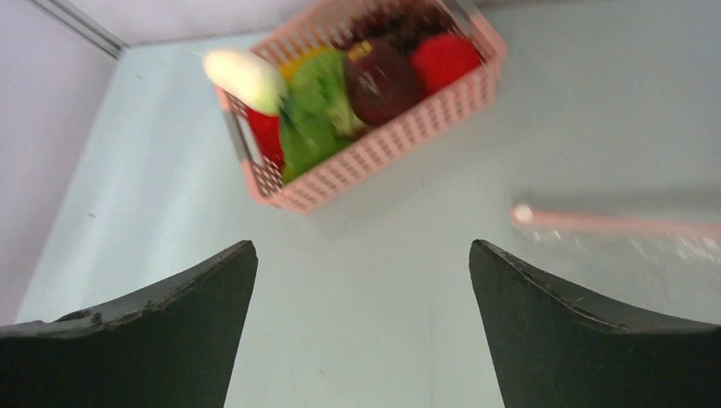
**Question:** If the gripper were to line up with the basket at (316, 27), would it shift left or right? Format: JSON
**Answer:** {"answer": "left"}

**Question:** how much further forward from fingertips to the basket
Answer in cm. Format: JSON
**Answer:** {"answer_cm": 38.3}

